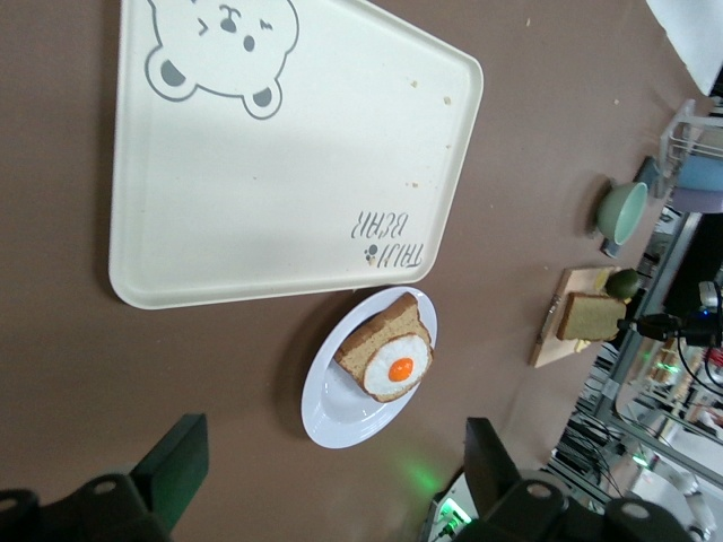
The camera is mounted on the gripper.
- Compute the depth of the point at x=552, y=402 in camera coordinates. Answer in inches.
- 48.7 inches
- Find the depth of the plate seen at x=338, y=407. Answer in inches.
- 20.9 inches
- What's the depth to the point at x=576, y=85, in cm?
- 67.0 centimetres
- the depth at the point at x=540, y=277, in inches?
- 33.3 inches
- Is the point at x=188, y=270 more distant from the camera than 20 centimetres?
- yes
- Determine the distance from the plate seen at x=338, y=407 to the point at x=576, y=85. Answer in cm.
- 59.5 centimetres
